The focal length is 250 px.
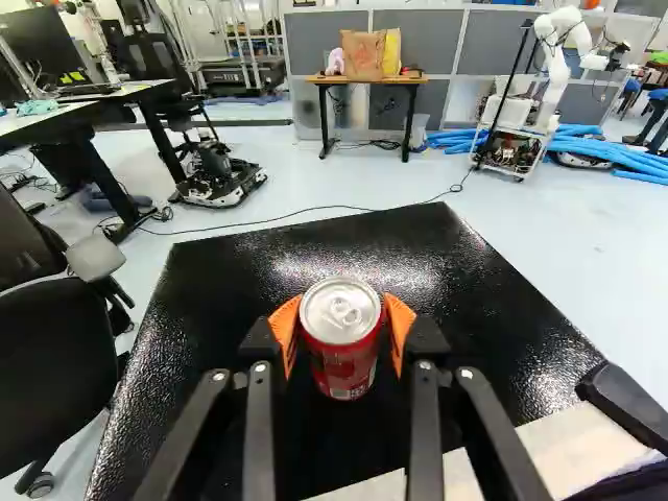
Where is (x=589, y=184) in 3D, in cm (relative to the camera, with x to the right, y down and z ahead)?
(228.1, -70.6, 224.2)

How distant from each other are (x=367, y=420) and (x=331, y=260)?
198mm

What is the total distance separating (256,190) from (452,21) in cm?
234.5

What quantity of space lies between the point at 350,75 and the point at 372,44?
269mm

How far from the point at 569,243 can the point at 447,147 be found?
1.693 metres

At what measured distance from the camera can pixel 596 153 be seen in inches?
92.43

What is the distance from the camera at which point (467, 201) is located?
79.50 inches

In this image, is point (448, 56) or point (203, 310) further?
point (448, 56)

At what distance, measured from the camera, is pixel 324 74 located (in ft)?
7.927

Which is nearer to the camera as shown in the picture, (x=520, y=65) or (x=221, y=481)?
(x=221, y=481)

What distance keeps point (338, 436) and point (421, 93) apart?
3.221 m

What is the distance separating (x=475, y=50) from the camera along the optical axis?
2340mm

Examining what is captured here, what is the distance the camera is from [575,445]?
18.8 cm

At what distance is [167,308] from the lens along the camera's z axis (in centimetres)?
29.0

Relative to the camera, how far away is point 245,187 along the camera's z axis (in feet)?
6.751

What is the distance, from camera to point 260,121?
377.8 centimetres

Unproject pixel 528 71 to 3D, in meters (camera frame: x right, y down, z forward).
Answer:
(1.737, -1.766, 2.259)

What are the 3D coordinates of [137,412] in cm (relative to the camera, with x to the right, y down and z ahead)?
(-17.7, 13.1, 20.9)

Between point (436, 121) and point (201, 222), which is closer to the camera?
point (201, 222)

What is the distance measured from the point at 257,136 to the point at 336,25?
156.9cm

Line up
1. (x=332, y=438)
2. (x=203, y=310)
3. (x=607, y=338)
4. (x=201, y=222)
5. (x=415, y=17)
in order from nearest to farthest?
(x=332, y=438) → (x=203, y=310) → (x=607, y=338) → (x=201, y=222) → (x=415, y=17)

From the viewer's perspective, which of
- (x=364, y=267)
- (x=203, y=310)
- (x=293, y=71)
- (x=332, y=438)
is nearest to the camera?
(x=332, y=438)

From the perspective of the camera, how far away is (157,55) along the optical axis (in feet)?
6.009
